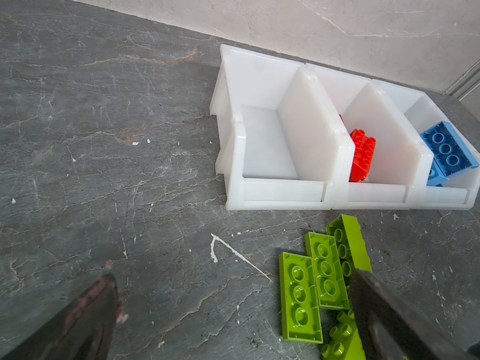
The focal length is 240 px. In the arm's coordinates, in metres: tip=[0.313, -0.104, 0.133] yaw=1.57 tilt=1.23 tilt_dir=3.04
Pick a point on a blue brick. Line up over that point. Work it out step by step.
Blue brick: at (453, 159)
Where the gripper would land: (191, 342)
Offset right in the picture: about 0.312 m
Offset up in the picture: about 0.180 m
Picture right, in the arm's axes = (cos(yaw), sin(yaw)) = (cos(1.57), sin(1.57)) = (0.001, 1.000)
Picture up, in the arm's axes = (-sin(yaw), cos(yaw)) = (-1.000, 0.001)
Move = offset right * picture right + offset up * picture up = 0.312 * (0.001, 1.000) + 0.180 * (-1.000, 0.001) = (-0.180, 0.312) m
Target = tip + move = (0.313, -0.104) + (-0.180, 0.312) = (0.133, 0.208) m
Distance to move = sqrt((-0.180)^2 + 0.312^2) = 0.360 m
Lined up before moving (within 0.02 m)? 0.360 >= 0.02, so no
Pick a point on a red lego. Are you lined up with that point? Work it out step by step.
Red lego: at (365, 144)
Where the gripper would land: (191, 342)
Offset right in the picture: about 0.199 m
Offset up in the picture: about 0.197 m
Picture right, in the arm's axes = (cos(yaw), sin(yaw)) = (cos(1.57), sin(1.57)) = (0.001, 1.000)
Picture up, in the arm's axes = (-sin(yaw), cos(yaw)) = (-1.000, 0.001)
Move = offset right * picture right + offset up * picture up = 0.199 * (0.001, 1.000) + 0.197 * (-1.000, 0.001) = (-0.197, 0.199) m
Target = tip + move = (0.313, -0.104) + (-0.197, 0.199) = (0.116, 0.095) m
Distance to move = sqrt((-0.197)^2 + 0.199^2) = 0.280 m
Lined up (within 0.02 m)? 0.280 >= 0.02, so no
